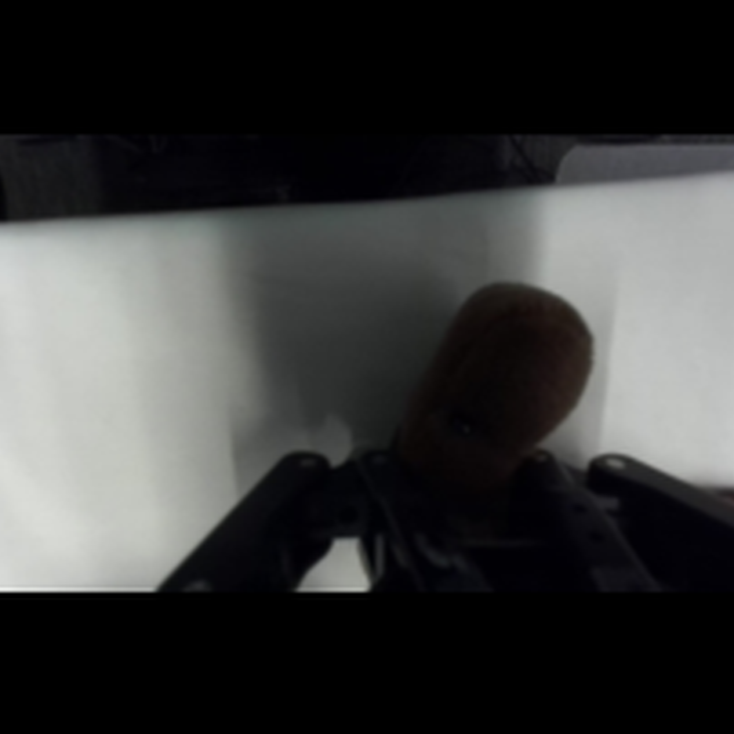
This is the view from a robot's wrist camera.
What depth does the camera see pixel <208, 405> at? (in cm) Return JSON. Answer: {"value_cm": 14.6}
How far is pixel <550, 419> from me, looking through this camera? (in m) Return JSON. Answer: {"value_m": 0.108}
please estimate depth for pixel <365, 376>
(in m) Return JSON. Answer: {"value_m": 0.149}
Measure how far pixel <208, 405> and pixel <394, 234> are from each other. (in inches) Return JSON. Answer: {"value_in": 3.2}
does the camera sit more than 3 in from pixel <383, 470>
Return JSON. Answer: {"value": true}
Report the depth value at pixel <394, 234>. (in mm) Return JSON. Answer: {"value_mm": 140}
